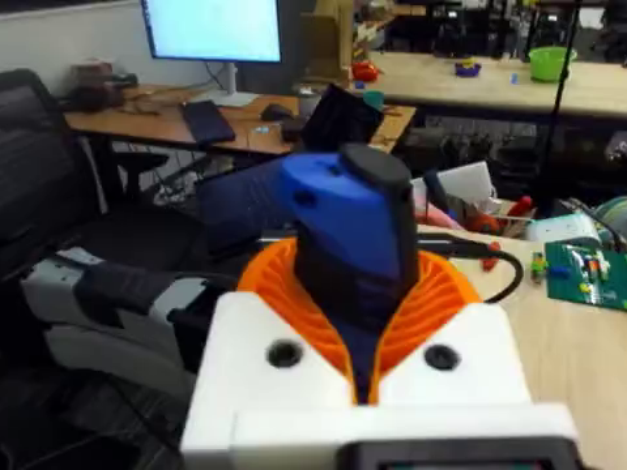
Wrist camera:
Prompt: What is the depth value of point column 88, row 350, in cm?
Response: 49.4 cm.

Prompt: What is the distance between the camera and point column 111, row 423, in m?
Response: 1.658 m.

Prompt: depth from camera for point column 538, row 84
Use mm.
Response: 2224 mm.

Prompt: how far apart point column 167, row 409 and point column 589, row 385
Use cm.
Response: 150.9 cm.

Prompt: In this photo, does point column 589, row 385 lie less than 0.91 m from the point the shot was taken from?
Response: Yes.

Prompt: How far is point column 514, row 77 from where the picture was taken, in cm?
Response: 233.1 cm.

